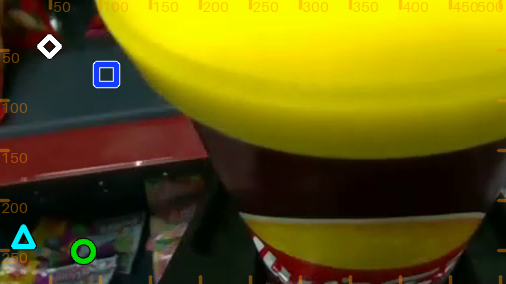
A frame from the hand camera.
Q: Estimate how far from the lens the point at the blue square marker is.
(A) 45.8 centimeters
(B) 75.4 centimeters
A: (A) 45.8 centimeters
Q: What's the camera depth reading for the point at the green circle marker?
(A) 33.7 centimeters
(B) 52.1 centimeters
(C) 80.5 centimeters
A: (C) 80.5 centimeters
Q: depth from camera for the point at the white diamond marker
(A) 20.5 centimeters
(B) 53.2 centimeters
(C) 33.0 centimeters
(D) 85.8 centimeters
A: (B) 53.2 centimeters
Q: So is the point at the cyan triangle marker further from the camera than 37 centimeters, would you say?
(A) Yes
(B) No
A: (A) Yes
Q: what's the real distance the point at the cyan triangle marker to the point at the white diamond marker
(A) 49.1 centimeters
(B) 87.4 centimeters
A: (A) 49.1 centimeters
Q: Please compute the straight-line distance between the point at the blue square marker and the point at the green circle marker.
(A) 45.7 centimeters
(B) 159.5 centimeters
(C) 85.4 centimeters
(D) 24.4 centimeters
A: (A) 45.7 centimeters
